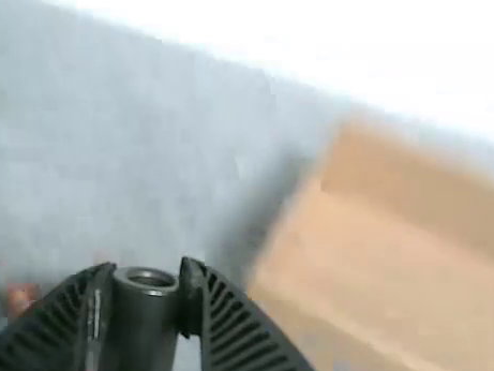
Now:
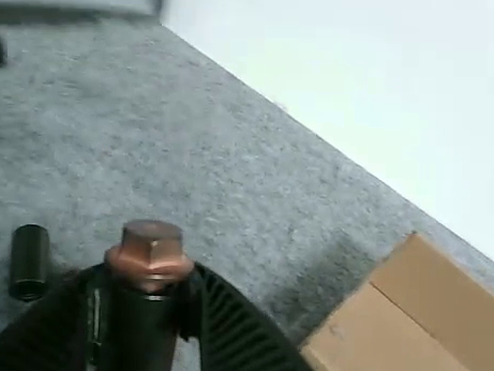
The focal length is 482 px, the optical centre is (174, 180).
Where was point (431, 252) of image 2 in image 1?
[363, 133]
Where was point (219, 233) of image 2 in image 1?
[158, 188]
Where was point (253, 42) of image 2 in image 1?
out of view
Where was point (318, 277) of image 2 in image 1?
[269, 193]
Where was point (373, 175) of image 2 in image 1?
[305, 79]
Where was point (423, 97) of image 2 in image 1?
out of view
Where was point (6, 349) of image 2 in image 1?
on the gripper
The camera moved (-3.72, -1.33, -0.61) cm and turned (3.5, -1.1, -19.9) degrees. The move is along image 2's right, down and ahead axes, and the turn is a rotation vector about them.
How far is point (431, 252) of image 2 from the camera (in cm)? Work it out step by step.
Match in image 1: (363, 133)
Lens distortion: small
Without the rotation = (363, 133) rotated by (-3.5, 1.1, 19.9) degrees = (373, 231)
Parallax in x = 373 - 431 = -58 px
Pixels from centre = 373 - 174 = 199 px
Depth = (focal length · move right - pixels from centre · move ahead) / parallax = (482 · (-3.72) - 199 · (-0.61)) / (-58) = (-1793.04 - (-121.39)) / (-58) = -1671.65 / (-58) = 28.8 cm
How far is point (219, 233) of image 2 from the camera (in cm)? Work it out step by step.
Match in image 1: (158, 188)
Lens distortion: small
Without the rotation = (158, 188) rotated by (-3.5, 1.1, 19.9) degrees = (160, 213)
Parallax in x = 160 - 219 = -59 px
Pixels from centre = 160 - 174 = -14 px
Depth = (focal length · move right - pixels from centre · move ahead) / parallax = (482 · (-3.72) - (-14) · (-0.61)) / (-59) = (-1793.04 - 8.54) / (-59) = -1801.58 / (-59) = 30.5 cm
